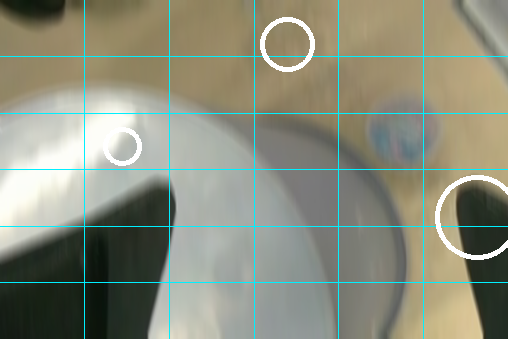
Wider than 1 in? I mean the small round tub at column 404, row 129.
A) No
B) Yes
B

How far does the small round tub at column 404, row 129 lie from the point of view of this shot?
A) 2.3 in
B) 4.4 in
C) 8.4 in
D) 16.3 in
D

